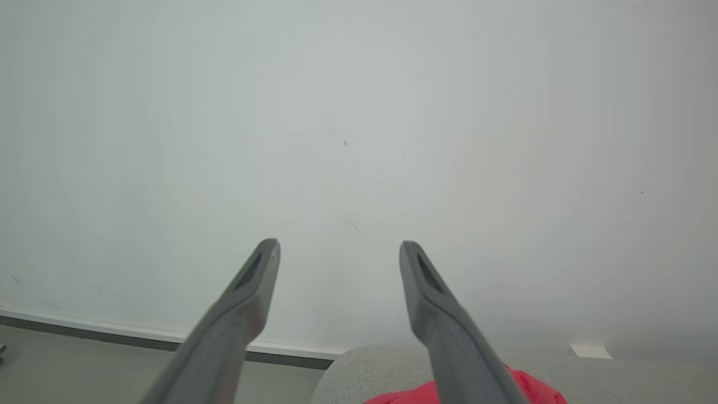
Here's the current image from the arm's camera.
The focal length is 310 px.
**Guess how far pixel (633, 172) is from the lens.**
~52.9 centimetres

**is the camera less than 100 centimetres away from pixel (642, 221)
Write 1 for yes and 0 for no.**
1

**What distance is pixel (654, 160) from the camera at?**
~51.9 centimetres

**Who's farther from the camera here, pixel (677, 163) or pixel (558, 306)?**
Pixel (558, 306)

**Determine whether pixel (628, 255) is positioned at a distance of less than 100 centimetres from the camera. Write 1 for yes and 0 for no.**
1

**Distance of pixel (196, 155) from the lens?**
~56.5 centimetres

